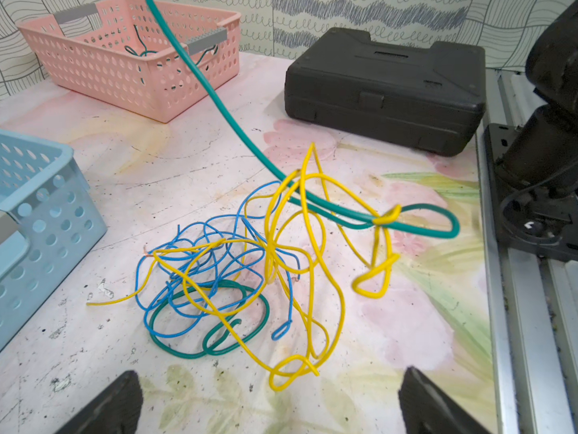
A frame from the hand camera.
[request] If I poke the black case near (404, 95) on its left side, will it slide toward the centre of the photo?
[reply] No.
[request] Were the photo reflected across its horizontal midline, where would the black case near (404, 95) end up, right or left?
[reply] Right.
